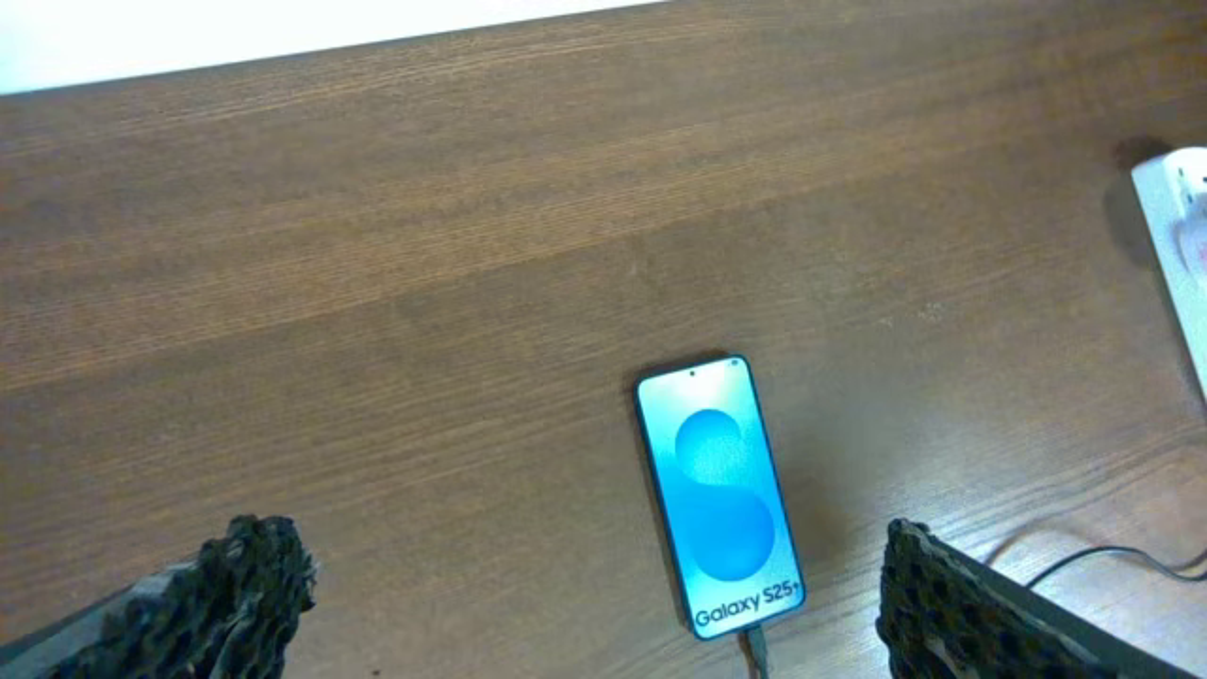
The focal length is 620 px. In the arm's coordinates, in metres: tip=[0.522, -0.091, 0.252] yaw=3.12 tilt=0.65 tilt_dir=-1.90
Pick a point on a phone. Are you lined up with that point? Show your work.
Phone: pixel (698, 402)
Going straight down, the gripper lands at: (496, 472)
Offset right in the picture ≈ 0.118 m
Offset up in the picture ≈ 0.043 m
Picture right, in the arm's axes = (cos(yaw), sin(yaw)) = (cos(3.12), sin(3.12)) = (-1.000, 0.022)
Picture up, in the arm's axes = (-sin(yaw), cos(yaw)) = (-0.022, -1.000)
Move = offset right × picture right + offset up × picture up = 0.118 × (-1.000, 0.022) + 0.043 × (-0.022, -1.000) = (-0.119, -0.040) m
Target = tip + move = (0.522, -0.091) + (-0.119, -0.040) = (0.403, -0.131) m
Distance to move = √((-0.119)² + (-0.040)²) = 0.126 m
Lined up (within 0.02 m)? 0.126 ≥ 0.02, so no
